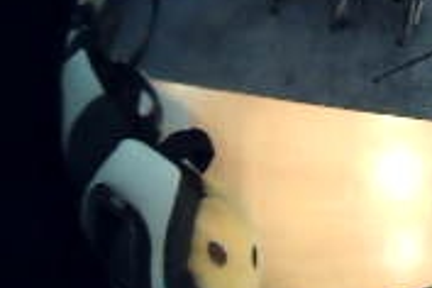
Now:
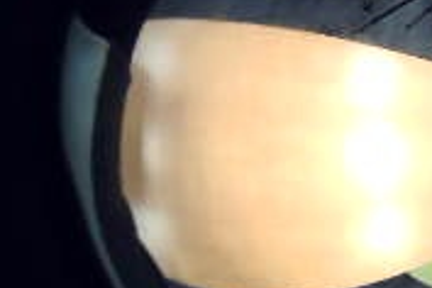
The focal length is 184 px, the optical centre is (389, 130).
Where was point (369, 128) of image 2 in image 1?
[421, 188]
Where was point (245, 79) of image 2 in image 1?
[336, 157]
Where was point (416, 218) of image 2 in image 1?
out of view
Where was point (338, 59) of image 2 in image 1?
[400, 138]
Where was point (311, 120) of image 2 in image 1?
[384, 186]
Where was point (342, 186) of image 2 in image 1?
[403, 229]
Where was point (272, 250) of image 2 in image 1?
[353, 272]
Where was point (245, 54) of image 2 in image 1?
[333, 137]
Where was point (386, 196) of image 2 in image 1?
[430, 234]
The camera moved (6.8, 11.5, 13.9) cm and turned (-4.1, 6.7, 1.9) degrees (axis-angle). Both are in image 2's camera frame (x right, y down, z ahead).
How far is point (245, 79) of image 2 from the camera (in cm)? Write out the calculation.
Match in image 1: (336, 157)
Lens distortion: too large to triangulate
Estimated depth: about 23.5 cm
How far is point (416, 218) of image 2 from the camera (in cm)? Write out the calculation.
Match in image 1: out of view, so can't triangulate
Estimated depth: about 34.7 cm
